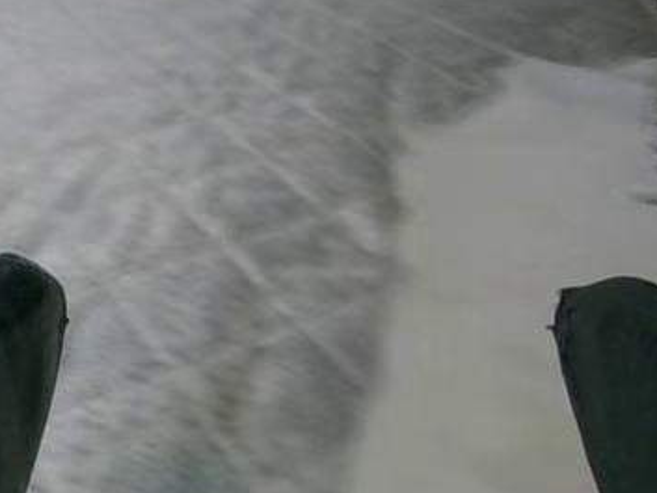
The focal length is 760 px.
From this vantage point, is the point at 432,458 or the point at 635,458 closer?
the point at 635,458

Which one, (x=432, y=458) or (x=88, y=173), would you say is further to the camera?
(x=88, y=173)

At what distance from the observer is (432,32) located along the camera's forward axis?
915 millimetres

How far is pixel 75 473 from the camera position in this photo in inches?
15.63

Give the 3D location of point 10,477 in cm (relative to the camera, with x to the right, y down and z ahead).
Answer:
(-3.5, 2.5, 7.9)

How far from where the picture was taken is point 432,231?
44.1 centimetres

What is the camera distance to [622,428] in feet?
0.298

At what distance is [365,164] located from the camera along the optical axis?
0.673 meters

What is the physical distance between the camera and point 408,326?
37.6 cm

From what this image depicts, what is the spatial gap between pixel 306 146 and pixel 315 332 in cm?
24.2

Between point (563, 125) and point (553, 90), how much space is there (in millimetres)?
64

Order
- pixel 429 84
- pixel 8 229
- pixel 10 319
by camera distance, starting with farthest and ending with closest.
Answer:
pixel 429 84
pixel 8 229
pixel 10 319

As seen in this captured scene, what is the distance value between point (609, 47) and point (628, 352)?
34.74 inches

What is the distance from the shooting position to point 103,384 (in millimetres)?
449

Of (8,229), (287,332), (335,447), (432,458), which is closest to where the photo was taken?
(432,458)

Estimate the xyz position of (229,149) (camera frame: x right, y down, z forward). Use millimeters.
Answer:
(-89, -87, 679)

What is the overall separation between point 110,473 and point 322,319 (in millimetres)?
177

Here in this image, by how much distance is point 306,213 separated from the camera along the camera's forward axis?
2.001 ft

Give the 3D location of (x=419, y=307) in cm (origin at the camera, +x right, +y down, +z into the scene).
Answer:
(4.4, 3.1, 38.3)

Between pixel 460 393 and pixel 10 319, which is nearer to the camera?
pixel 10 319

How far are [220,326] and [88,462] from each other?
130 millimetres

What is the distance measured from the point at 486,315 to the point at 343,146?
0.380 meters

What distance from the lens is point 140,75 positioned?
0.792 m
